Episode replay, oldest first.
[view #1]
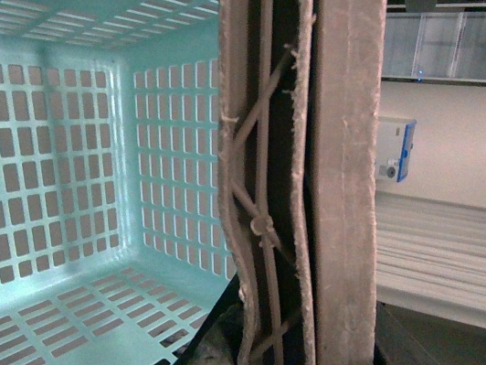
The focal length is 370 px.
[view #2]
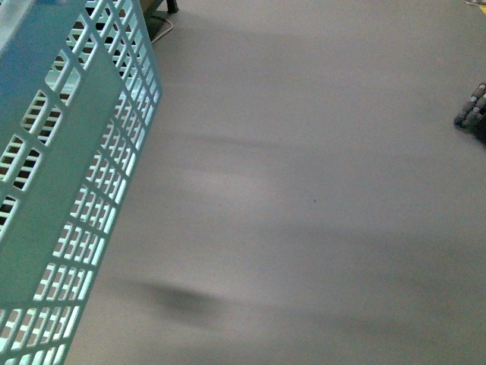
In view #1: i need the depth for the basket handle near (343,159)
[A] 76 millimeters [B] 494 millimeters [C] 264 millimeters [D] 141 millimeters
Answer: A
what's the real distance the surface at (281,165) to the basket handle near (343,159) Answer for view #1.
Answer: 13 millimeters
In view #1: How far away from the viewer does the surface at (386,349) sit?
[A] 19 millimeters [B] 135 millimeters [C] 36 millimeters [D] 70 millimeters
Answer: D
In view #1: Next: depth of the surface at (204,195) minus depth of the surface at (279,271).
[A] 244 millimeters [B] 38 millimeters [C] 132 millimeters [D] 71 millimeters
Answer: A
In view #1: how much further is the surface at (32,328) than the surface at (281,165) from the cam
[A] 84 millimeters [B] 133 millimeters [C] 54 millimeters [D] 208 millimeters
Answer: D
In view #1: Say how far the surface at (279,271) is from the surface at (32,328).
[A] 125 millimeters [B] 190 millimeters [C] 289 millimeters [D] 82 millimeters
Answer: C
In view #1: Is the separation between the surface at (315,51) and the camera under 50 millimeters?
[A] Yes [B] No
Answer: B
